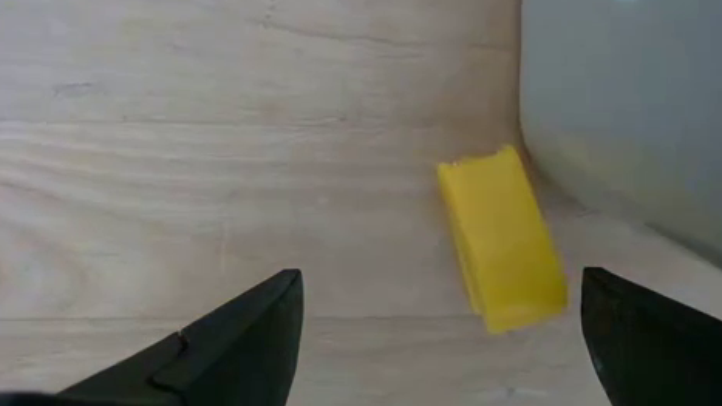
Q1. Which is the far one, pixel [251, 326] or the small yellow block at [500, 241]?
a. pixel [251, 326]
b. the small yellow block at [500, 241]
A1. b.

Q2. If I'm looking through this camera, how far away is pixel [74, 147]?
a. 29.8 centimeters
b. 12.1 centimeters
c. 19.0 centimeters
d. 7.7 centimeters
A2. b.

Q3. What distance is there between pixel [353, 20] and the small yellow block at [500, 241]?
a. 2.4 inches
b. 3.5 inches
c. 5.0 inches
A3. a.

